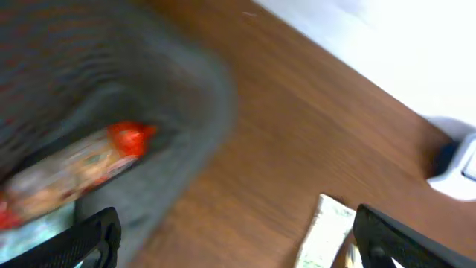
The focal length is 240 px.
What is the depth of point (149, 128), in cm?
47.1
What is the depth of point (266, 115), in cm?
53.8
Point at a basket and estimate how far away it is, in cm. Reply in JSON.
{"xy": [101, 67], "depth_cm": 47.9}
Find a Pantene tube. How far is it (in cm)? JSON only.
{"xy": [332, 220], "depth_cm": 50.1}
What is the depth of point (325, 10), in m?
0.526
